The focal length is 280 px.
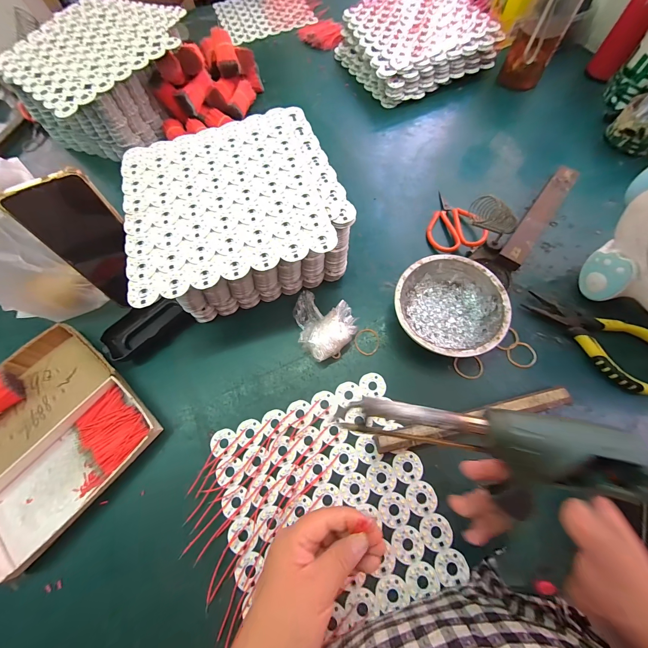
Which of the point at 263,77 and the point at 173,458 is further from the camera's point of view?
the point at 263,77

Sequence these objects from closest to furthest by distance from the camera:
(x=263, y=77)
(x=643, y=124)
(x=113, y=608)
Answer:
(x=113, y=608) → (x=643, y=124) → (x=263, y=77)

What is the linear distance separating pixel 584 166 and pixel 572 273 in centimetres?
22.2

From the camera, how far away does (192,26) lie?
65.5cm

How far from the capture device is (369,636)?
0.695 ft

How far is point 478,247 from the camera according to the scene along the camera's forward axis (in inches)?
15.07

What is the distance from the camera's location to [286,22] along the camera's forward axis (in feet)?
2.062

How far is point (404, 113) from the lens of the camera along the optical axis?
0.505 metres

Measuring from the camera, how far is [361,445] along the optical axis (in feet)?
1.026

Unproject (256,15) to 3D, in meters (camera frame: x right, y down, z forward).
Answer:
(-0.154, -0.704, 0.640)

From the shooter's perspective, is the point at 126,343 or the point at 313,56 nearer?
the point at 126,343

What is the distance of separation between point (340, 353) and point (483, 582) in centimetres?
25.4

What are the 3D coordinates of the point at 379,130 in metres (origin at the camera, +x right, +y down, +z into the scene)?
(0.097, -0.339, 0.493)

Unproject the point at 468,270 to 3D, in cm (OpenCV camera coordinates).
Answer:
(17.9, -6.7, 34.9)

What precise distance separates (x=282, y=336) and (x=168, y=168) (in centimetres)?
24.3

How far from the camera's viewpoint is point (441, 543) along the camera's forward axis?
0.275 m

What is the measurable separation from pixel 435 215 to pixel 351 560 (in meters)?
0.421

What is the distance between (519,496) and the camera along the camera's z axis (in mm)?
191

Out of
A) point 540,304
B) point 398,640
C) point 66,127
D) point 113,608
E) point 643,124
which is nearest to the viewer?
point 398,640

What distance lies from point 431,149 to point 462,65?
16.6cm

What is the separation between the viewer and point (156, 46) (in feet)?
1.352

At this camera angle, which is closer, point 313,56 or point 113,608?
point 113,608

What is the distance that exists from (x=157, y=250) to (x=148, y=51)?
0.350 metres
